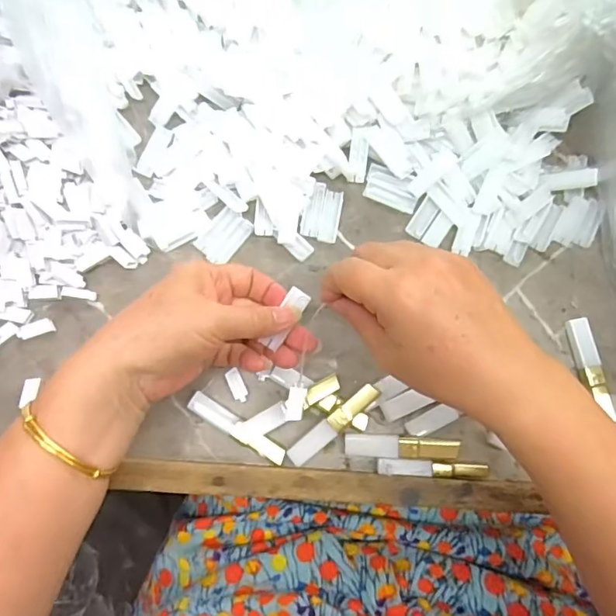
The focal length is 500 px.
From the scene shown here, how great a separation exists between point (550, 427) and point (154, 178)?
0.32 meters

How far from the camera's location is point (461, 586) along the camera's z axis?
0.37 m

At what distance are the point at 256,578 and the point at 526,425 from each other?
0.805 feet

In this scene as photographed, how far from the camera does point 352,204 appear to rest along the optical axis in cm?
39.6

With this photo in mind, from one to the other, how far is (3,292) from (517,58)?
0.41 metres

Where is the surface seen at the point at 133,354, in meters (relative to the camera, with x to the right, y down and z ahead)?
(-0.091, 0.024, 0.263)

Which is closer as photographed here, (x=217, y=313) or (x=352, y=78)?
(x=217, y=313)

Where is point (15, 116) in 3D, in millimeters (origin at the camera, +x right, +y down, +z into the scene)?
(-208, -136, 359)

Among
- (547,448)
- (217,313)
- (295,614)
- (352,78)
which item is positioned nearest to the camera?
(547,448)

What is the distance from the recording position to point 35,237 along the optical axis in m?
0.36

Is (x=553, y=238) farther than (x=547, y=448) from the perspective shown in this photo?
Yes

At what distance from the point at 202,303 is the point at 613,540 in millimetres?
235

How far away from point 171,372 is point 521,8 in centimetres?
34.0

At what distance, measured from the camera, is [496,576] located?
1.207ft

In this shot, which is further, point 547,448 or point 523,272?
point 523,272

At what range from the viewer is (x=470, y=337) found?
0.24 metres

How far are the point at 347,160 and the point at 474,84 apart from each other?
10.6 centimetres

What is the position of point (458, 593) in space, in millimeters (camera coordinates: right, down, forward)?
(109, 206, 364)

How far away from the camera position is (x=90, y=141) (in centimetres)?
36.0

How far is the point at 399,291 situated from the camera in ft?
0.82

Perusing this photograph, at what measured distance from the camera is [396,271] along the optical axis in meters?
0.26

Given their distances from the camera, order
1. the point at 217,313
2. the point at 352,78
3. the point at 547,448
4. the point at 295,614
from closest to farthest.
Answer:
1. the point at 547,448
2. the point at 217,313
3. the point at 295,614
4. the point at 352,78

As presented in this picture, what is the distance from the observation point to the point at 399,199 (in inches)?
15.53
